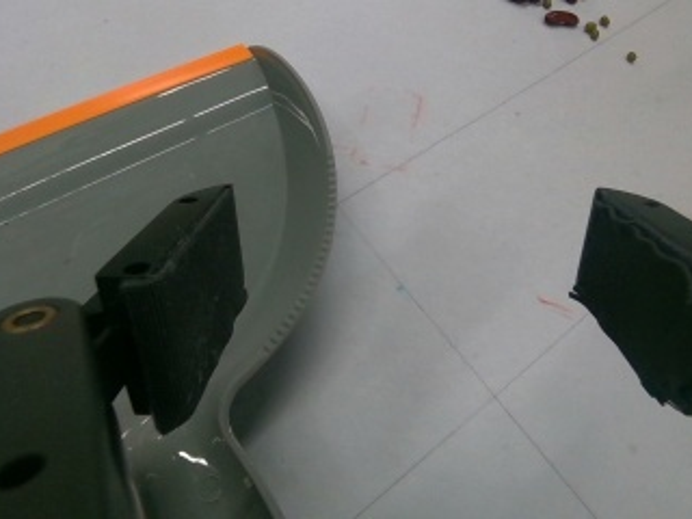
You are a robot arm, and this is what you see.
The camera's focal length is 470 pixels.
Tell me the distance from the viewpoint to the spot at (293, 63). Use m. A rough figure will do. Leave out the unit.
0.21
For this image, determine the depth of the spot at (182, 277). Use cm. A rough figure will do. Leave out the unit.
8
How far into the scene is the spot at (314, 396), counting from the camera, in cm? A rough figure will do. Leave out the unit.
15
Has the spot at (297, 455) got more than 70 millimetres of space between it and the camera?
yes
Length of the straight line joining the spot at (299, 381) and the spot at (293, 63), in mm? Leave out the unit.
142
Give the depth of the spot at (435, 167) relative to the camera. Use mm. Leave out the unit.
190
